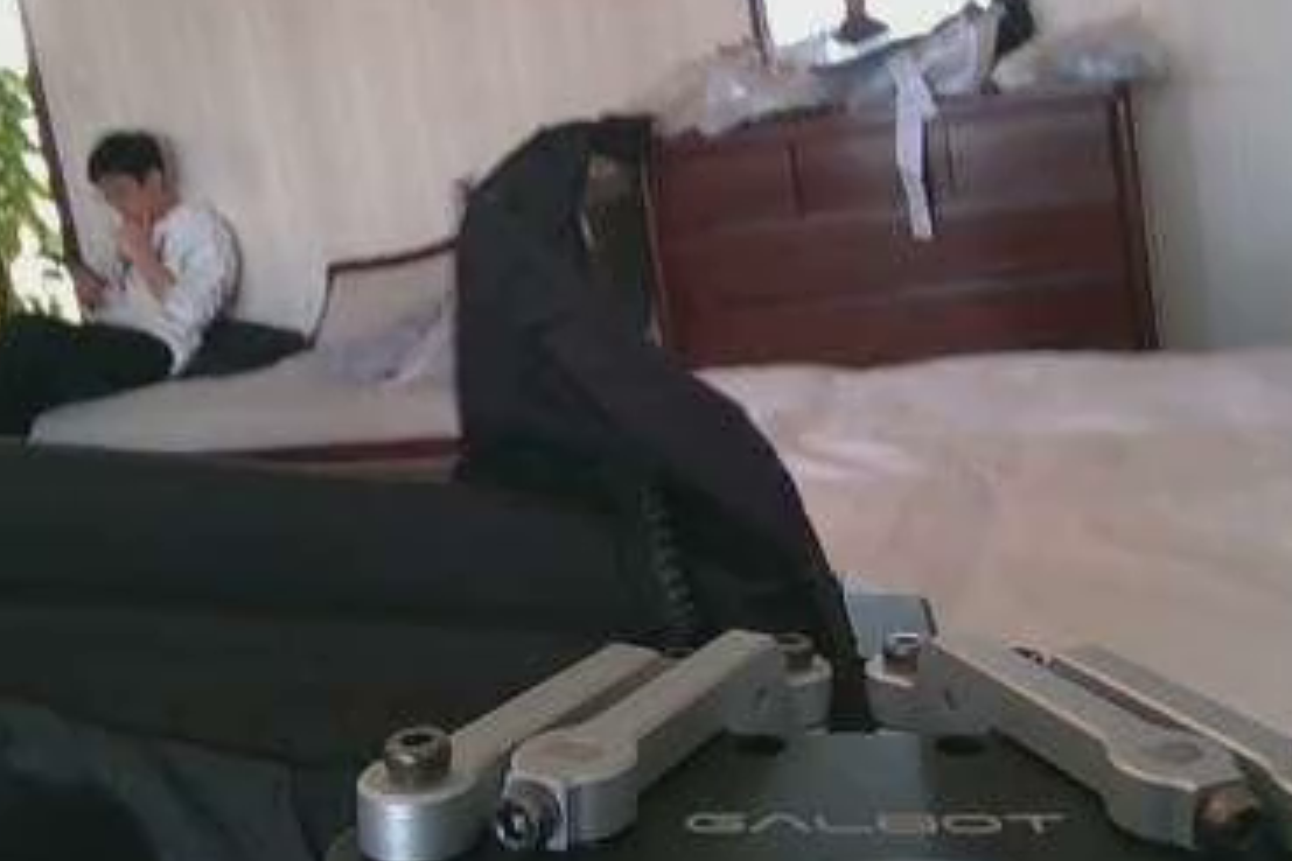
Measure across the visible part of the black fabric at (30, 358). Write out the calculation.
Actual size ~ 26.6 cm
Opposite edges: (12, 315), (51, 408)
Size in the image = sqrt((51 - 12)**2 + (408 - 315)**2) = 101 px
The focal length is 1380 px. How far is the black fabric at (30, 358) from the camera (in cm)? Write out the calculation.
Distance = focal length * actual size / size in the image = 1380 * 26.6 / 101 = 363.4 cm
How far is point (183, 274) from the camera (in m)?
4.201
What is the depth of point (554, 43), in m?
3.788
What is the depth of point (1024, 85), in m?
3.067
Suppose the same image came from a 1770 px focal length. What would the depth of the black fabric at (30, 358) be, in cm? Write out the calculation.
Distance = focal length * actual size / size in the image = 1770 * 26.6 / 101 = 466.2 cm
